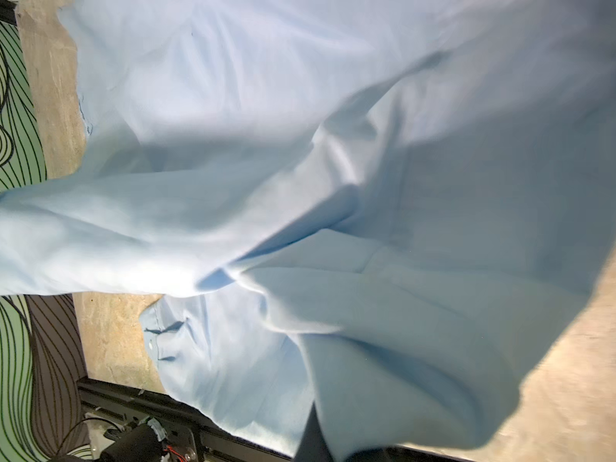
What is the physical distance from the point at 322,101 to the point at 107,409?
2.173 ft

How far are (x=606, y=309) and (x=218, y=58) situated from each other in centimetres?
35.5

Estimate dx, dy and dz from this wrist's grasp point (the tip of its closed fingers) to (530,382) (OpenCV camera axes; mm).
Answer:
(144, 50, 70)

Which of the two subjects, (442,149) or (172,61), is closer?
(442,149)

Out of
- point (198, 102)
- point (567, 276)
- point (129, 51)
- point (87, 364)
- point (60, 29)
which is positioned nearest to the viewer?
point (567, 276)

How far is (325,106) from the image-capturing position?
0.211m

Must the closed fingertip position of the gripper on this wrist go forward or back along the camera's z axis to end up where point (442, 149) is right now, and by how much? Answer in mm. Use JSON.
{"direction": "forward", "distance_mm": 73}

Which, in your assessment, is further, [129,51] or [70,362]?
[70,362]

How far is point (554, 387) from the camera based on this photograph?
0.157 metres

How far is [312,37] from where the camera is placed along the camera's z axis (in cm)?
20.9

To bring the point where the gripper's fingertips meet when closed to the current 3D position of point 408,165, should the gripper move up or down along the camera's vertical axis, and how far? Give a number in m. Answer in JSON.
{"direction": "up", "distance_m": 0.093}

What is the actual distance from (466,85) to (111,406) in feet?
2.339

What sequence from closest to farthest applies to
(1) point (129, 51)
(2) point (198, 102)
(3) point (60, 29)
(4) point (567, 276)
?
(4) point (567, 276) → (2) point (198, 102) → (1) point (129, 51) → (3) point (60, 29)

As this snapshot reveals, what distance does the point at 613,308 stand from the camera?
136 mm

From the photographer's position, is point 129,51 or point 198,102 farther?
point 129,51

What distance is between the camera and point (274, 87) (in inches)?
9.23

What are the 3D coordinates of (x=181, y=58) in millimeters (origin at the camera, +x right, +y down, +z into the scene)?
(-129, -169, 285)

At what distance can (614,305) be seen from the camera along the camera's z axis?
0.445 ft

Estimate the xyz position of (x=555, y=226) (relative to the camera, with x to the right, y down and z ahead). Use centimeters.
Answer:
(15.3, -0.2, 14.3)

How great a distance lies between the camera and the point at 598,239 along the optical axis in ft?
0.443

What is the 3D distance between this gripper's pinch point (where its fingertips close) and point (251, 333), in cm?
22.8

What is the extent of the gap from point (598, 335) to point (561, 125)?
4.87 inches

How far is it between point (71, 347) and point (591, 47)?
2.919 ft

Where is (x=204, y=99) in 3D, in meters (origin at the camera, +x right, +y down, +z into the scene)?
(-0.104, -0.126, 0.278)

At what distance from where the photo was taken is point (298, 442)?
0.273 m

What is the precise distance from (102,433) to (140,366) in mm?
227

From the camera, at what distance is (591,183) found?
0.133 meters
